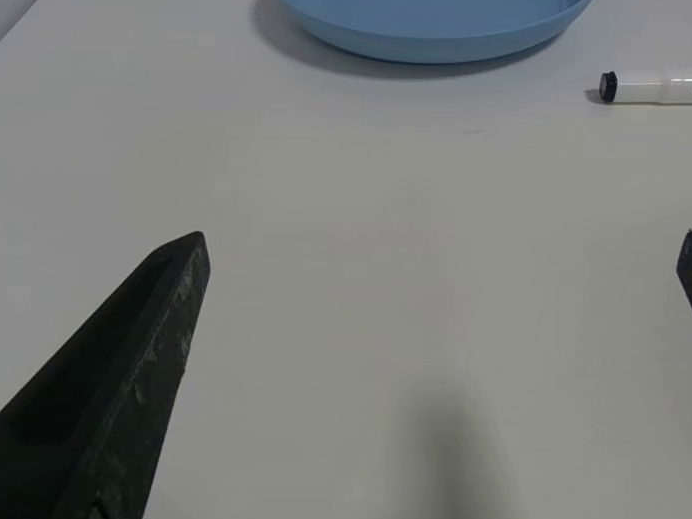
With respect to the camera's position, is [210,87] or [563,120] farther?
[210,87]

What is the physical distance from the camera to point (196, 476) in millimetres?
192

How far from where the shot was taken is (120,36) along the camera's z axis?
0.409 meters

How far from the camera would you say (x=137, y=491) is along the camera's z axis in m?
0.088

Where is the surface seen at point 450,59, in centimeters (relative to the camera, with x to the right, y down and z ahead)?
(5.5, -10.5, 33.6)

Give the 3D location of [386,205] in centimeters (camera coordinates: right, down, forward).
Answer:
(1.8, -2.3, 27.4)

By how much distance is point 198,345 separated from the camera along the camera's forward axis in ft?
0.748

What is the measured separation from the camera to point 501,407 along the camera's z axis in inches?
7.85

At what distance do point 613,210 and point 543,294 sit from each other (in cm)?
5.9

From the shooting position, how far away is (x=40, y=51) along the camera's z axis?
0.401m

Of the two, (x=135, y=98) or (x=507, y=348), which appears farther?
(x=135, y=98)

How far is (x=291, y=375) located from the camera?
0.707 ft

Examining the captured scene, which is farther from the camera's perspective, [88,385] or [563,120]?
[563,120]

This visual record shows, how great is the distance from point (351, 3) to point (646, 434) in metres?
0.321

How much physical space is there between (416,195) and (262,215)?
6.6 cm

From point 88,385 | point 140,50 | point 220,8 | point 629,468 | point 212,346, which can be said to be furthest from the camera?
point 220,8

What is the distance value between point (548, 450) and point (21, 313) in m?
0.194

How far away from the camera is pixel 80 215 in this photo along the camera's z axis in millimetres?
286

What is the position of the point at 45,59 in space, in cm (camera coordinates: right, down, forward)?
(-17.7, -11.8, 39.4)

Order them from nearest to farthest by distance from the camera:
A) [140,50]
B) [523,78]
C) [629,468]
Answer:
[629,468], [523,78], [140,50]

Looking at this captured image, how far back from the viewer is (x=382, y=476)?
0.187 meters

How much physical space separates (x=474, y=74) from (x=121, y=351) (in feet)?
0.977

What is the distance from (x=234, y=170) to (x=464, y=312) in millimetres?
131
